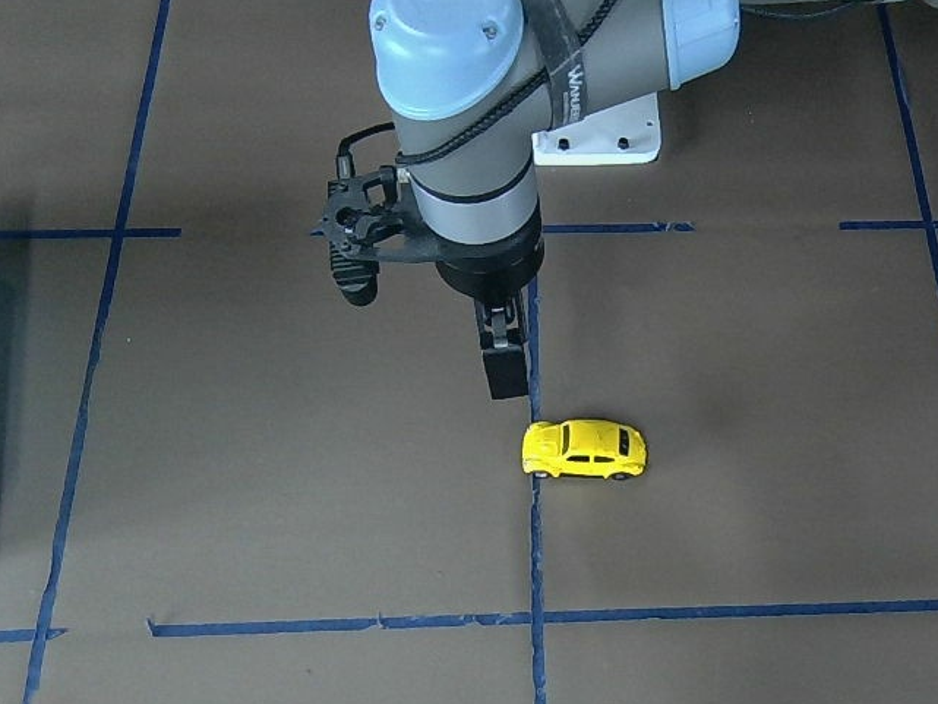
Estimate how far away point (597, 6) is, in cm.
51.9
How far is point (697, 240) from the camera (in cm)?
99.8
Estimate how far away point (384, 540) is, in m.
0.86
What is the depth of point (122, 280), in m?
0.95
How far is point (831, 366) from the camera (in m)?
0.95
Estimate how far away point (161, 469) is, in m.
0.88
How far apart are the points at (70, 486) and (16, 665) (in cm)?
15.4
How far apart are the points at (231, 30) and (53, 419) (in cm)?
48.2
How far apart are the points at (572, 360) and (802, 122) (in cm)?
38.4
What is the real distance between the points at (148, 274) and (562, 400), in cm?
41.5
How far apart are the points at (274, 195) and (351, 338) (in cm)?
19.6
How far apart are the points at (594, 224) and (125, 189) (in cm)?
46.2
